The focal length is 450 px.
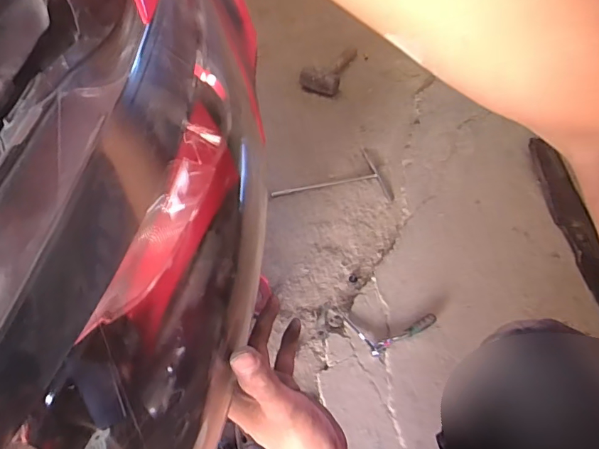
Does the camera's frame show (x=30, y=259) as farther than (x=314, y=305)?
No

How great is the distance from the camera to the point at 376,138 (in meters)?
1.33

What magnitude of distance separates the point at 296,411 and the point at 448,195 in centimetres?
93.0

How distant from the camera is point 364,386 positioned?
0.87m

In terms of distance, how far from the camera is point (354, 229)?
44.31 inches

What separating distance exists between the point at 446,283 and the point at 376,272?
0.15 meters

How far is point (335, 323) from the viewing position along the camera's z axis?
37.81 inches

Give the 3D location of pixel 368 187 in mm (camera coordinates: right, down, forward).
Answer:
(182, -99, 1206)

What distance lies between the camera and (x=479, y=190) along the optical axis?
3.672ft

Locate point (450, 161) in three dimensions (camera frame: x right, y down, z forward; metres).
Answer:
(0.387, -0.161, 1.180)

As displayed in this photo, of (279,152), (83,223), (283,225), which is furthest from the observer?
(279,152)

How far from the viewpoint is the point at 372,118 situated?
4.513ft

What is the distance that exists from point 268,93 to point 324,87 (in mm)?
179

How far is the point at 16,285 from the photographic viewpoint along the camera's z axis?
0.18 metres

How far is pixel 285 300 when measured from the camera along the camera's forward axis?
99.8cm

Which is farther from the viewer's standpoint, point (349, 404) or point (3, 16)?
point (349, 404)

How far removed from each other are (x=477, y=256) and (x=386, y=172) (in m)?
0.34

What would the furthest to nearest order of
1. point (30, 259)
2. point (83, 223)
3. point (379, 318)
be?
point (379, 318), point (83, 223), point (30, 259)

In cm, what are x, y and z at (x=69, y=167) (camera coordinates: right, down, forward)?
(-10.8, -2.7, 20.5)

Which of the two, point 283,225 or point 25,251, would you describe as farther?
point 283,225

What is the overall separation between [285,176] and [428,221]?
0.39 meters

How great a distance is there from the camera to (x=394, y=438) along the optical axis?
2.619ft

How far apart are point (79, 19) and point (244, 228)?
7.57 inches
